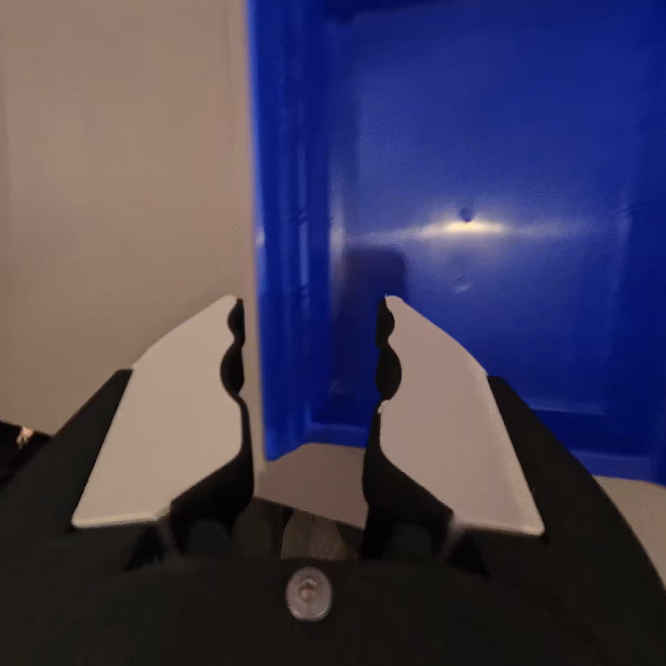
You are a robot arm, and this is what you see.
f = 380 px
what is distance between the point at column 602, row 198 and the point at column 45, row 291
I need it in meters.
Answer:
0.44 meters
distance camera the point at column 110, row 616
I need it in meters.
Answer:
0.05 meters
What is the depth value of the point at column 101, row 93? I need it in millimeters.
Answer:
295 millimeters
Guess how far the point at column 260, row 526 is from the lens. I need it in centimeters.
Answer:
40 centimeters
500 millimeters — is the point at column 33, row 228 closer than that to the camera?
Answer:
yes
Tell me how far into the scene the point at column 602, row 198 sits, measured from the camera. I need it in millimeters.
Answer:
241 millimeters
